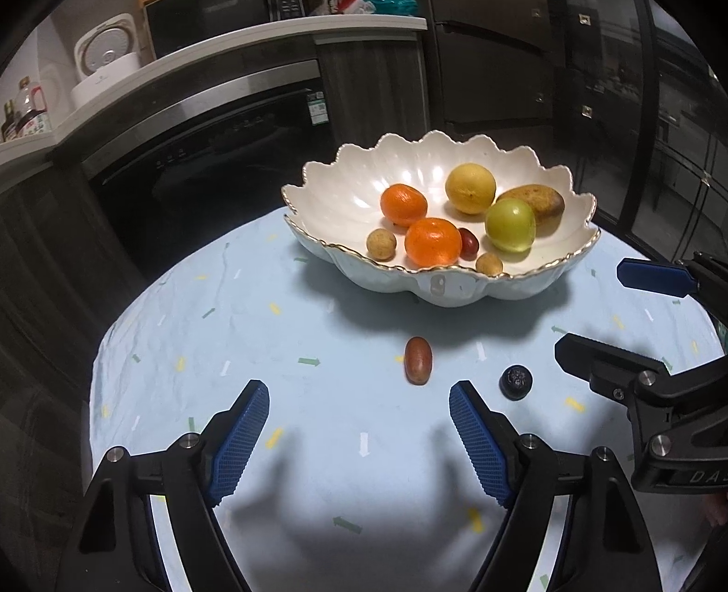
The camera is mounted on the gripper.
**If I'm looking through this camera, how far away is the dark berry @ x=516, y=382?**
5.9 inches

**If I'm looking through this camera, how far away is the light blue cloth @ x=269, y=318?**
8.8 inches

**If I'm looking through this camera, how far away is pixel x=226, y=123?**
19.4 inches

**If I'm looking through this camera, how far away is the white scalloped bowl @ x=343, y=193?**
11.9 inches

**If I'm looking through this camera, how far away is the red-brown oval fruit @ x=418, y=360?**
6.6 inches

